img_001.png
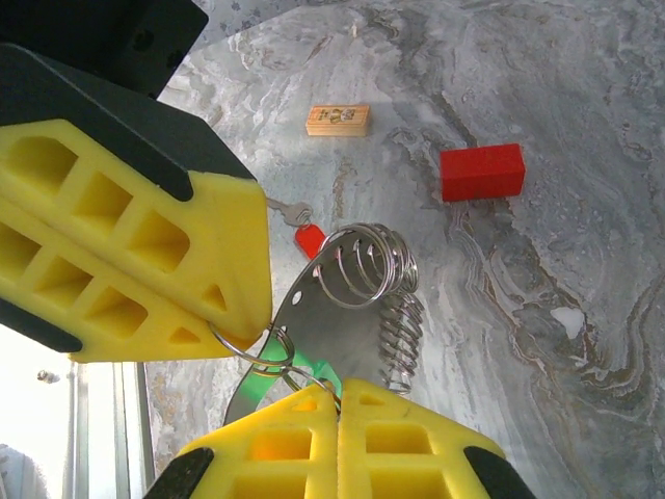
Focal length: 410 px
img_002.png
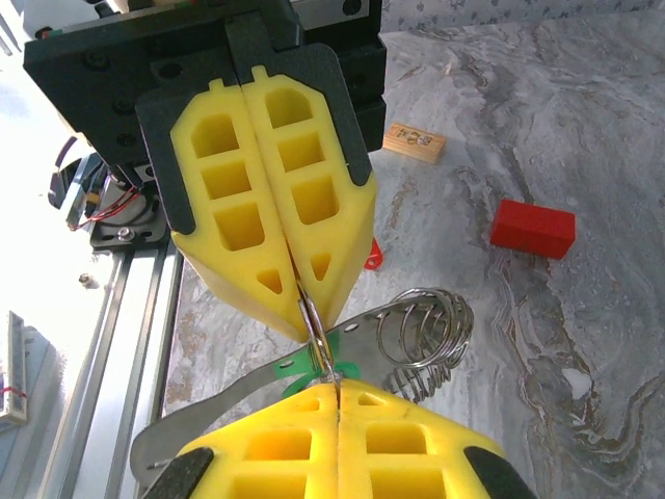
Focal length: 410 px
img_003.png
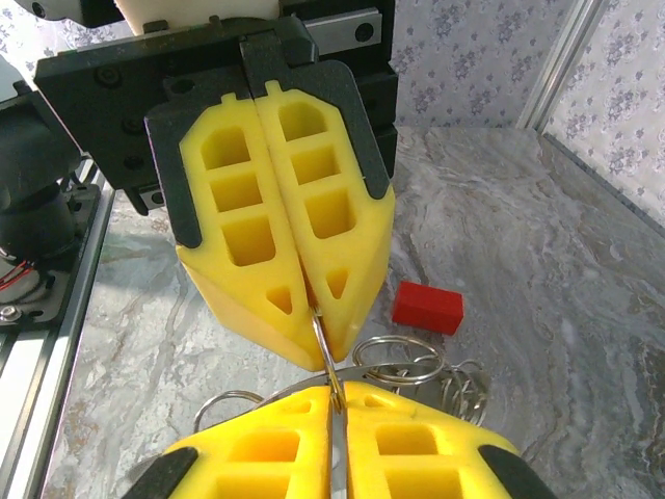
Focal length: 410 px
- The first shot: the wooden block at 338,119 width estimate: 3 cm
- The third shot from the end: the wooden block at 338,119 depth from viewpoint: 39 cm
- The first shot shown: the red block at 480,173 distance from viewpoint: 30 cm
